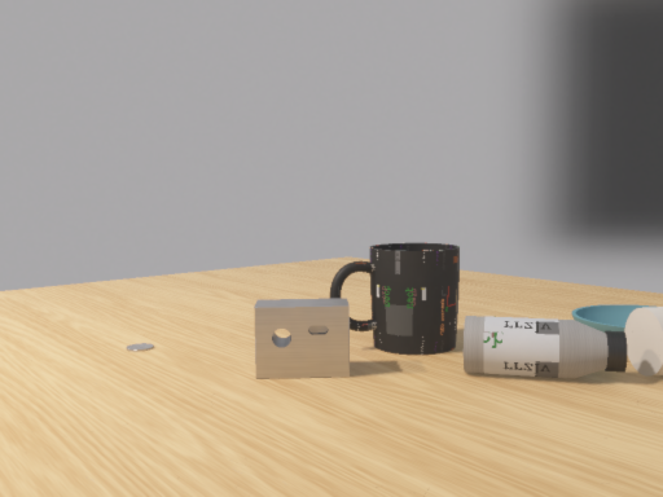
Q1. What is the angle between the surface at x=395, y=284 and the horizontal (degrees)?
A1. about 89°

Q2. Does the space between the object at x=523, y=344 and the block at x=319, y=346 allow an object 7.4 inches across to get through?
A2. no

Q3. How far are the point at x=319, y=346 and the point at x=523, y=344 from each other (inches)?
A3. about 6.0 inches

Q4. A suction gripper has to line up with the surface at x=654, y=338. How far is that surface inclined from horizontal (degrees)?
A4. about 90°

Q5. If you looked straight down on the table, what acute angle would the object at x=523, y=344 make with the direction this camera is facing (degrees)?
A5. about 74°

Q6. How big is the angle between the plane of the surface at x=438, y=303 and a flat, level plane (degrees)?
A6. about 88°

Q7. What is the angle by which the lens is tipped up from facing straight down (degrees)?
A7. about 85°

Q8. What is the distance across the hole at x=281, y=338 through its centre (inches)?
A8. about 0.6 inches

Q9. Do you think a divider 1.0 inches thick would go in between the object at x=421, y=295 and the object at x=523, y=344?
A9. yes

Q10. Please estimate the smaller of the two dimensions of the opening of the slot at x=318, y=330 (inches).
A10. about 0.3 inches

